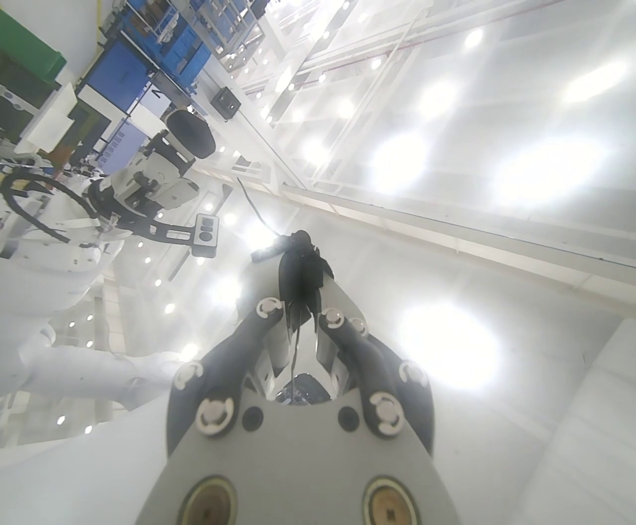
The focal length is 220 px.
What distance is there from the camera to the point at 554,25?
2.830 meters

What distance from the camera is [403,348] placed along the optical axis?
2.338 meters

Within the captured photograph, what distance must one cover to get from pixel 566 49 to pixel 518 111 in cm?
95.8

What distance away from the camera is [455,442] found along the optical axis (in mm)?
1802

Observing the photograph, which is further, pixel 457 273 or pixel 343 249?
pixel 343 249

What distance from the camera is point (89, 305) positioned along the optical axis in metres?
5.189

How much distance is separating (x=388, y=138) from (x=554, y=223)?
98.39 inches

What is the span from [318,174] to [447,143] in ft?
6.572

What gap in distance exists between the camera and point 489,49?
3229 millimetres

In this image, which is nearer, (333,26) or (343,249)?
(343,249)

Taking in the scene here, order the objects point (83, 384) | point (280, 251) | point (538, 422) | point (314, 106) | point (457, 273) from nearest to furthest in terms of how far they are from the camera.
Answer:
point (280, 251)
point (83, 384)
point (538, 422)
point (457, 273)
point (314, 106)

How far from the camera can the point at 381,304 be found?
280.1 cm

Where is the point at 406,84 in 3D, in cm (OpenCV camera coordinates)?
(171.5, -301.5, 379.2)

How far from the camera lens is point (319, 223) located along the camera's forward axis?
13.275 feet

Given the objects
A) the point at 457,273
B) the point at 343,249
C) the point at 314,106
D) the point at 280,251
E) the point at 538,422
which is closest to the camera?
the point at 280,251

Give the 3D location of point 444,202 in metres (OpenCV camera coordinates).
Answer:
(1.673, -0.700, 2.668)

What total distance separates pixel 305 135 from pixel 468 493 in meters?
5.589

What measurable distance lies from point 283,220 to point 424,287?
9.739ft

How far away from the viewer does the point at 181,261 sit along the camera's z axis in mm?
5558

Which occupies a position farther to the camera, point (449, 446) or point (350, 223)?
point (350, 223)

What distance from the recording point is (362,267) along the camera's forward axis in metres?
3.191

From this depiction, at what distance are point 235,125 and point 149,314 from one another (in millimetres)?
4733

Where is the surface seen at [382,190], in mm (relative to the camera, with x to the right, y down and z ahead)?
(1099, -1008, 3161)
